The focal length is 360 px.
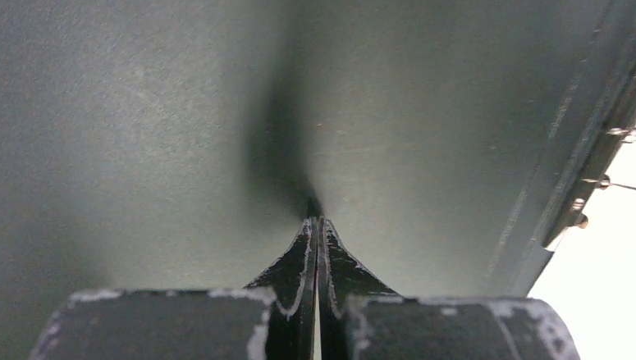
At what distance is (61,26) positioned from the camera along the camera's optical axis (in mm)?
115

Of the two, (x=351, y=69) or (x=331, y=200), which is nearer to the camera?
(x=351, y=69)

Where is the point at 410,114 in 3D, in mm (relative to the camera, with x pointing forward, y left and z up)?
(146, -38, 27)

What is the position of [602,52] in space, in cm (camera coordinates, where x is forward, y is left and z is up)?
(14.8, -12.1, 5.4)

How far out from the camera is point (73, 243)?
0.145 m

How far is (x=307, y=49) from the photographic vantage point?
130mm

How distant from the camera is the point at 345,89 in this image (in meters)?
0.138

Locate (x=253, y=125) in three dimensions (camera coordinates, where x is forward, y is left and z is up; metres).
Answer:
(0.138, 0.025, 0.021)

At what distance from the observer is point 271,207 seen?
6.05 inches

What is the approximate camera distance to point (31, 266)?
0.146 meters

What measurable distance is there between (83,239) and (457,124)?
16.3cm

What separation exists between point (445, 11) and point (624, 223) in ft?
0.507

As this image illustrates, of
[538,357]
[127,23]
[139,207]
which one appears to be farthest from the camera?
[139,207]

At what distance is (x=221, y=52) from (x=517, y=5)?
0.113 metres

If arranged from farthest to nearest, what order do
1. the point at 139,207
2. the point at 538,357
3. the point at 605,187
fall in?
the point at 605,187 → the point at 139,207 → the point at 538,357

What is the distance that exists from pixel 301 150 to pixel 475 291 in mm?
128

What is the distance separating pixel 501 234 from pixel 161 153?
16.4 cm

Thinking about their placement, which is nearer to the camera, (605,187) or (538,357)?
(538,357)

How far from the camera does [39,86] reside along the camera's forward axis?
0.396 ft

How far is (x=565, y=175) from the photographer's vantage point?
17.1cm

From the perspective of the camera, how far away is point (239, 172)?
0.145 m

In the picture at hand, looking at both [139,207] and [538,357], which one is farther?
[139,207]

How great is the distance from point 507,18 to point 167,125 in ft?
0.446
